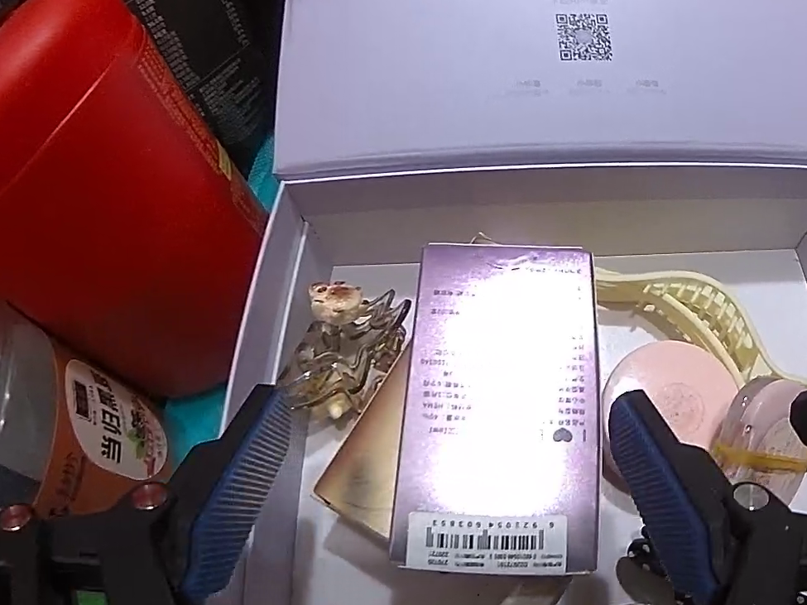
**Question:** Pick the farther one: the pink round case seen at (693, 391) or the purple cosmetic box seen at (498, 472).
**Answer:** the pink round case

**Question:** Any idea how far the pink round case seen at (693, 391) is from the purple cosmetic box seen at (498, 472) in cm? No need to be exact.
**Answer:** ~8 centimetres

